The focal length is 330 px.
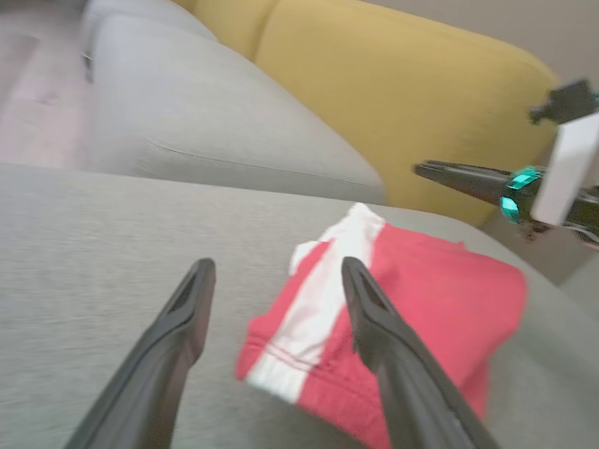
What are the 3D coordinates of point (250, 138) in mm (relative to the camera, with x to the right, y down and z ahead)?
(-87, -153, 589)

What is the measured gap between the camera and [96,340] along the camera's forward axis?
15.7 centimetres

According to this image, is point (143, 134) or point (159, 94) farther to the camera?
point (159, 94)

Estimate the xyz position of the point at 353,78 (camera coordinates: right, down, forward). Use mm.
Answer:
(150, -414, 960)

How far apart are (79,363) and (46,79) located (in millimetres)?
1630

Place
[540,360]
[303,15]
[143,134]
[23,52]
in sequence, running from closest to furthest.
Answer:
[540,360], [143,134], [303,15], [23,52]

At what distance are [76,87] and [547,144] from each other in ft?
5.436

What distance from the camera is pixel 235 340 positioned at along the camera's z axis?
191 millimetres

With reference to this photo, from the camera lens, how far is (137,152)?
48.3 centimetres

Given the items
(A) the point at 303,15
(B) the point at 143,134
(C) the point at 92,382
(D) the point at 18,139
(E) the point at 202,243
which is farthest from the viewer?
(A) the point at 303,15

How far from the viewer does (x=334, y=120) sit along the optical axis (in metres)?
1.006

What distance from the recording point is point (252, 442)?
14.9 cm

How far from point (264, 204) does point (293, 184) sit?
26.7 centimetres

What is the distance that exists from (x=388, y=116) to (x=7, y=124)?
1.119 m

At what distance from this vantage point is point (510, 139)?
2.374ft

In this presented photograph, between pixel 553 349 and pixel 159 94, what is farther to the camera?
pixel 159 94

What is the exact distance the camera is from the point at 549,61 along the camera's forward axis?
2.858 feet

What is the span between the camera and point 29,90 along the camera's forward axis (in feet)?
3.806

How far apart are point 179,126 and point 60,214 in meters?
0.339

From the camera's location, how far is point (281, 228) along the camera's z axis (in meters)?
0.320

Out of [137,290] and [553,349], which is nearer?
[137,290]

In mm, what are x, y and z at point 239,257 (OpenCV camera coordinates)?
(-48, 26, 257)

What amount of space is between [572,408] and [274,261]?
11.54 inches
